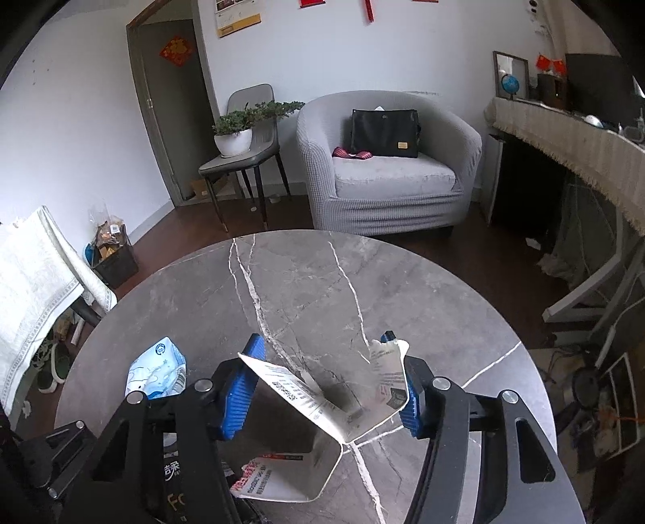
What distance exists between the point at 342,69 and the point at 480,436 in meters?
1.534

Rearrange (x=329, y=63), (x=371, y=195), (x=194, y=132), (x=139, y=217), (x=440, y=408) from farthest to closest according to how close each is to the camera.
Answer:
(x=194, y=132), (x=139, y=217), (x=329, y=63), (x=371, y=195), (x=440, y=408)

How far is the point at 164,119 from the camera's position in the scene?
1.615m

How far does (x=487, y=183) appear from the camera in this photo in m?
1.086

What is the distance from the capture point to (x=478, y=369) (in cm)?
13.9

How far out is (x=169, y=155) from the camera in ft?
5.923

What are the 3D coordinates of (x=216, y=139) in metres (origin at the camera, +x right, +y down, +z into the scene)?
(-0.586, -0.736, 1.148)

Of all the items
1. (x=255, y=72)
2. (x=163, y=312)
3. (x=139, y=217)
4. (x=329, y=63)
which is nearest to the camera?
(x=163, y=312)

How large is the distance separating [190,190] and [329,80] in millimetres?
1720

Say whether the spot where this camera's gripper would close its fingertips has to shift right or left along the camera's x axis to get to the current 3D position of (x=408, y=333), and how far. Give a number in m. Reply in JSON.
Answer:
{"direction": "right", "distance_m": 0.064}

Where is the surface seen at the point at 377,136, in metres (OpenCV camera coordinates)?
(0.252, -0.611, 0.979)

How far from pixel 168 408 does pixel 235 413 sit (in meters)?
0.024

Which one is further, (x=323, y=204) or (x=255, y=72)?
(x=255, y=72)

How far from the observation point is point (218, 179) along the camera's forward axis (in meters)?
2.100

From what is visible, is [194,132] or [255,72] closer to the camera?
[255,72]

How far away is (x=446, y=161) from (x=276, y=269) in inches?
36.48

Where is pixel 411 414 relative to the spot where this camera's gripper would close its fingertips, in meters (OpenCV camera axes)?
(0.028, 0.011, -0.061)

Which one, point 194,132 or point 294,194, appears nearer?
point 294,194

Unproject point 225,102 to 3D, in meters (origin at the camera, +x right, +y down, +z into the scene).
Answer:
(-0.656, -1.147, 1.297)

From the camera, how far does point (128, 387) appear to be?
13.4 cm

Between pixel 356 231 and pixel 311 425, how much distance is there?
883 millimetres

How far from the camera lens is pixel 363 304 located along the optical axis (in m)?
0.204

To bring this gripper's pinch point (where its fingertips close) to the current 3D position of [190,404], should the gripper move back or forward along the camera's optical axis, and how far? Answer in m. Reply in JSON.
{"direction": "back", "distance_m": 0.067}

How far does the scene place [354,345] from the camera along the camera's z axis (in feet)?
0.578

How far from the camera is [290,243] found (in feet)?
0.948

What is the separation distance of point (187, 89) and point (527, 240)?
298.1 centimetres

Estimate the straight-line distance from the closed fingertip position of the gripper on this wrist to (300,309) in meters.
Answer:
0.083
